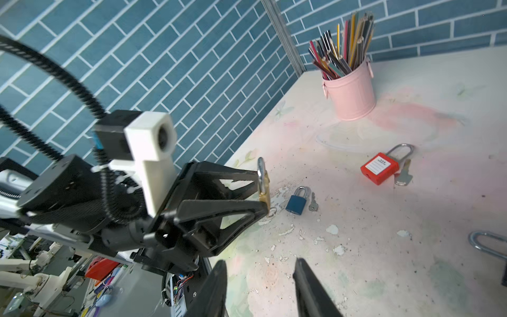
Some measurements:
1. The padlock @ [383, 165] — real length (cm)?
10 cm.
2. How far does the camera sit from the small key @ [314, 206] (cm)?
38 cm.
